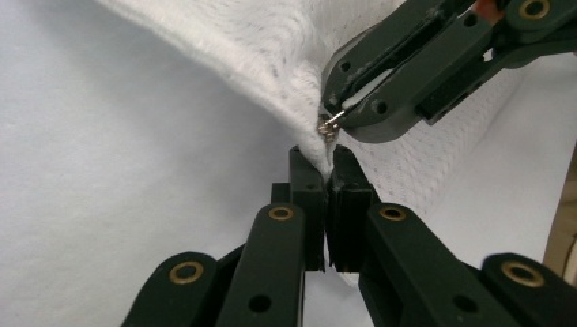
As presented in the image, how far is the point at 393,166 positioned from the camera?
14.3 centimetres

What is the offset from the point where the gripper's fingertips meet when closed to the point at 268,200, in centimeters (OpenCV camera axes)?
(-1.8, 0.8, 0.3)

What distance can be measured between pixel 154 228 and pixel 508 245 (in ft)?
0.572

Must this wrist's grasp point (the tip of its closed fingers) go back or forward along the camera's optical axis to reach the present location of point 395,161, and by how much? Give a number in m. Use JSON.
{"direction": "forward", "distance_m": 0.032}

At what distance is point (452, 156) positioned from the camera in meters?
0.159

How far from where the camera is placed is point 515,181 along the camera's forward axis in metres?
0.171

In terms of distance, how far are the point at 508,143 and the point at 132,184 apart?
204 millimetres

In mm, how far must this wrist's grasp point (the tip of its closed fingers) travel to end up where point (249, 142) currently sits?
30

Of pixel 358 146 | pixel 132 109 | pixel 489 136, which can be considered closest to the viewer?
pixel 132 109

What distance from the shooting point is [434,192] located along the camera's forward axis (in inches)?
5.81

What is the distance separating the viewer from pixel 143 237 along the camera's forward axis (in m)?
0.098

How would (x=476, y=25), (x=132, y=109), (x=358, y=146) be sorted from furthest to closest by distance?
(x=358, y=146) > (x=132, y=109) > (x=476, y=25)

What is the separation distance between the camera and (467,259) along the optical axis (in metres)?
0.144

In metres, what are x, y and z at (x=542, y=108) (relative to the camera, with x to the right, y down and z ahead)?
(0.174, -0.037, 0.199)

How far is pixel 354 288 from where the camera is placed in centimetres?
11.8

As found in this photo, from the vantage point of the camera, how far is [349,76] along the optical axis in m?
0.078

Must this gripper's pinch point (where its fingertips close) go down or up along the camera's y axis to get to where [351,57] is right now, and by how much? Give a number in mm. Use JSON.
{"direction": "up", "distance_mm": 35}

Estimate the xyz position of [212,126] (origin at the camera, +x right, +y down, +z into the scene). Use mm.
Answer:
(-29, -14, 115)

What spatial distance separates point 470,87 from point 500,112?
0.473 feet

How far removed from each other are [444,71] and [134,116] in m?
0.099

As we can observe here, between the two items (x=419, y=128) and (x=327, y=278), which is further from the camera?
(x=419, y=128)

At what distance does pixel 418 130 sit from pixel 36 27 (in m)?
0.168

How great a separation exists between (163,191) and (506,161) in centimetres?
18.8

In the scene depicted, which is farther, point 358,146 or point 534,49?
point 358,146

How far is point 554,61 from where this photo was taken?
22.2 centimetres

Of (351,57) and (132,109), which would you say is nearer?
(351,57)

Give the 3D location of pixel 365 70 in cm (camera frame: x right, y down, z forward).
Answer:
(2.0, -2.4, 7.7)
